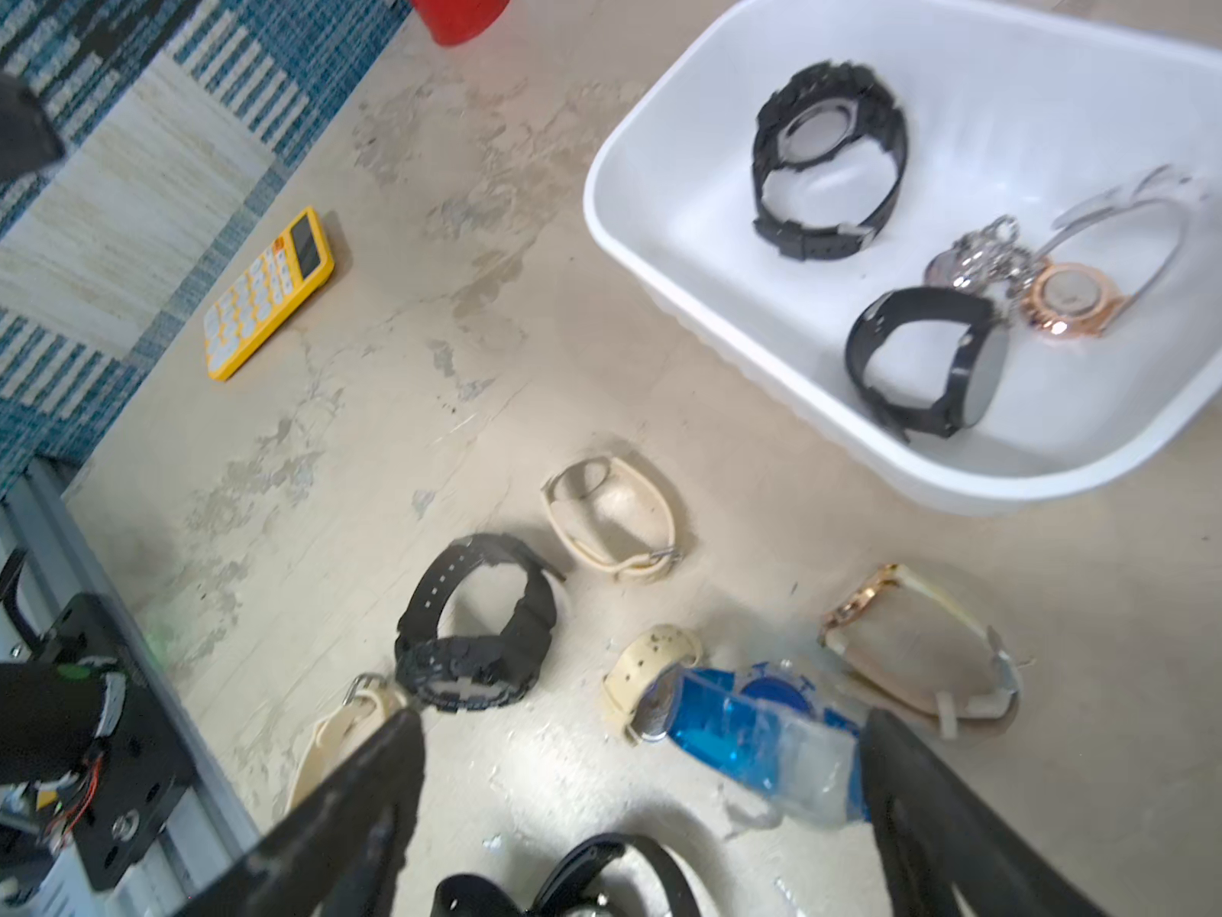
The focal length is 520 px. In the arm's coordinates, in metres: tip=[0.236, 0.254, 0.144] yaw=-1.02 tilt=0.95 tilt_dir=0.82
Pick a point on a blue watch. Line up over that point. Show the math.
Blue watch: pixel (761, 723)
Where the gripper would land: (718, 737)
Gap right in the picture ≈ 0.013 m
Gap up in the picture ≈ 0.004 m
Picture right, in the arm's axes = (cos(yaw), sin(yaw)) = (cos(-1.02), sin(-1.02)) = (0.523, -0.852)
Picture up, in the arm's axes = (-sin(yaw), cos(yaw)) = (0.852, 0.523)
Move = gap right * picture right + gap up * picture up = 0.013 * (0.523, -0.852) + 0.004 * (0.852, 0.523) = (0.010, -0.009) m
Goal = tip + move = (0.236, 0.254) + (0.010, -0.009) = (0.246, 0.245) m
Length of the move = sqrt(0.010^2 + (-0.009)^2) = 0.013 m
Lined up to begin with (within 0.02 m)? 0.013 < 0.02, so yes
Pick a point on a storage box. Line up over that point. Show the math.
Storage box: pixel (1070, 475)
Where the gripper would land: (718, 737)
Gap right in the picture ≈ 0.101 m
Gap up in the picture ≈ 0.062 m
Picture right, in the arm's axes = (cos(yaw), sin(yaw)) = (cos(-1.02), sin(-1.02)) = (0.523, -0.852)
Picture up, in the arm's axes = (-sin(yaw), cos(yaw)) = (0.852, 0.523)
Move = gap right * picture right + gap up * picture up = 0.101 * (0.523, -0.852) + 0.062 * (0.852, 0.523) = (0.106, -0.054) m
Goal = tip + move = (0.236, 0.254) + (0.106, -0.054) = (0.342, 0.200) m
Length of the move = sqrt(0.106^2 + (-0.054)^2) = 0.119 m
Lined up to begin with (within 0.02 m)? 0.119 >= 0.02, so no
